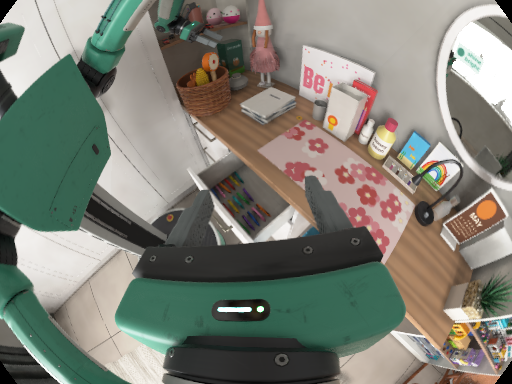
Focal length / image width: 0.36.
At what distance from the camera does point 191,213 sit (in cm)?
13.0

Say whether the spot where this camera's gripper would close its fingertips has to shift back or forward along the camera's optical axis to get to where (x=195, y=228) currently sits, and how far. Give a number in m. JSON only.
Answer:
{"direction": "back", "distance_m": 0.043}

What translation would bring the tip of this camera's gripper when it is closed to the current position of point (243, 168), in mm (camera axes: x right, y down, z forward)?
(-63, -116, 738)

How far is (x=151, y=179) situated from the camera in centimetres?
107.8

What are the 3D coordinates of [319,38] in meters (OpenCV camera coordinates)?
(0.273, -0.661, 0.568)

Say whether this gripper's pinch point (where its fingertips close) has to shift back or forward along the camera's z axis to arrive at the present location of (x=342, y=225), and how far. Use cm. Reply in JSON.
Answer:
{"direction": "back", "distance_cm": 7.1}

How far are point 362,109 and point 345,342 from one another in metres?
0.752

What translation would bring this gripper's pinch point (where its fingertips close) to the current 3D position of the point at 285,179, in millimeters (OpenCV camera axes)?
(95, -41, 435)

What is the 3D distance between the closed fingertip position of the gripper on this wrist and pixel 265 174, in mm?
454

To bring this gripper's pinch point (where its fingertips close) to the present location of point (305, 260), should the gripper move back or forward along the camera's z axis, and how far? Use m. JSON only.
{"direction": "back", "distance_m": 0.100}

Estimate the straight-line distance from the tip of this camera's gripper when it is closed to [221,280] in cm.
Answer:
10.8

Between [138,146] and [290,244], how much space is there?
1075 mm

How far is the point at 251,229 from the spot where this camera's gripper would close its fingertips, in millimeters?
600

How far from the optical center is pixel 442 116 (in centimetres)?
35.8

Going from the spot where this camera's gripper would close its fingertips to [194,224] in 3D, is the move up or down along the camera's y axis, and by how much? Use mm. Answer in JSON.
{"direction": "down", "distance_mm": 23}

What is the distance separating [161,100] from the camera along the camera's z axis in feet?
2.594

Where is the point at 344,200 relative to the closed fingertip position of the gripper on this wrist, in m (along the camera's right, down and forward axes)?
(0.282, 0.027, 0.380)

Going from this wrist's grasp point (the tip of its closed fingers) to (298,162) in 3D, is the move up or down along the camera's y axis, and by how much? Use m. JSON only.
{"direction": "up", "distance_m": 0.103}

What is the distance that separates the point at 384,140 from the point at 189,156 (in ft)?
3.724

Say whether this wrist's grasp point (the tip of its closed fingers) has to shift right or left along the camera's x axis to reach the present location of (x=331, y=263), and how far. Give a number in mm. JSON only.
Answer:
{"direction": "right", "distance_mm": 27}
